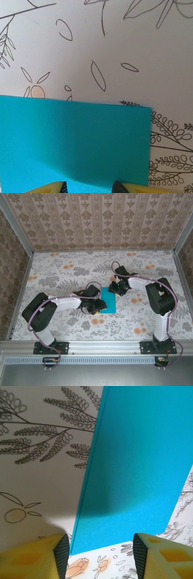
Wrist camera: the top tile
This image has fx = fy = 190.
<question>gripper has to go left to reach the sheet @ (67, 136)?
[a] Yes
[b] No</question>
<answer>[a] Yes</answer>
